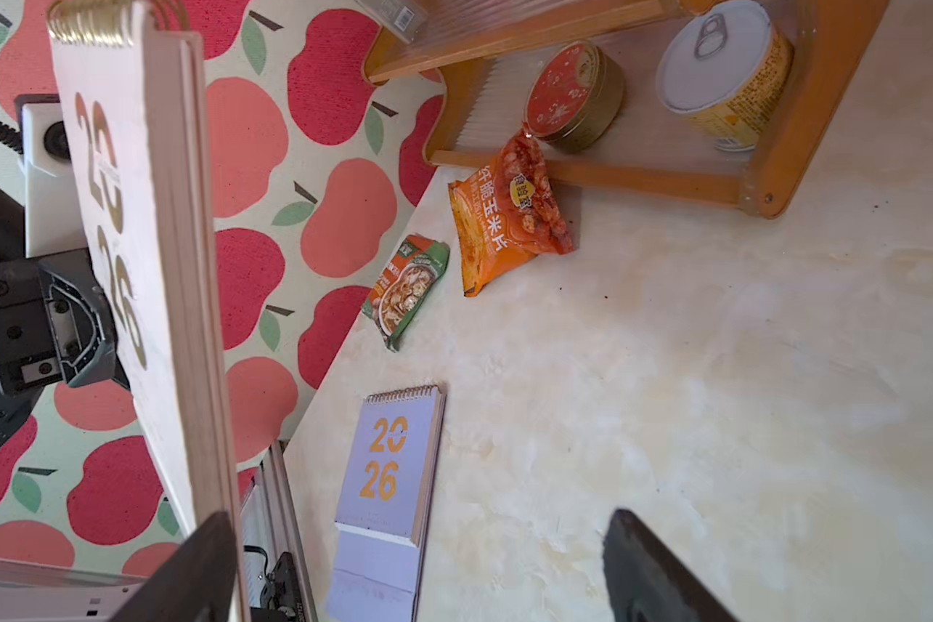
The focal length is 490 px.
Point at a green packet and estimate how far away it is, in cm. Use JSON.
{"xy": [418, 264], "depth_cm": 65.1}
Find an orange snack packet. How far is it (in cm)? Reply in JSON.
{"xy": [510, 221], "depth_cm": 47.0}
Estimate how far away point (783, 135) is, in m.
0.30
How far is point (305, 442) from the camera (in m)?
0.74
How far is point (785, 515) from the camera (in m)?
0.26
